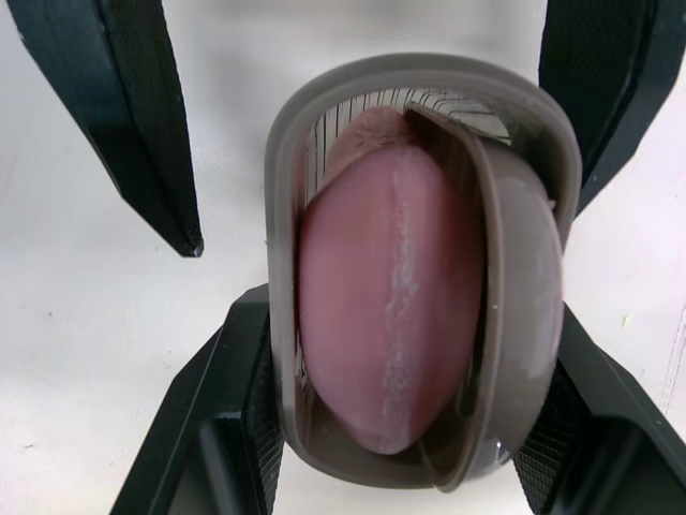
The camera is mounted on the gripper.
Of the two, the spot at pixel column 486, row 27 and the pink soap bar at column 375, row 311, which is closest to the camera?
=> the pink soap bar at column 375, row 311
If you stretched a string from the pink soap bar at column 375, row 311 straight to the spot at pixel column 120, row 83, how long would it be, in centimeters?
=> 5.2 centimeters
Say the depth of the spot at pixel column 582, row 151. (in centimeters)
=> 7.3 centimeters
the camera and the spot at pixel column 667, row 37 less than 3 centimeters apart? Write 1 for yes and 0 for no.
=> 0
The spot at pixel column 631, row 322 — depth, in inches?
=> 5.8 inches
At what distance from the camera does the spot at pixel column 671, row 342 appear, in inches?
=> 5.9 inches
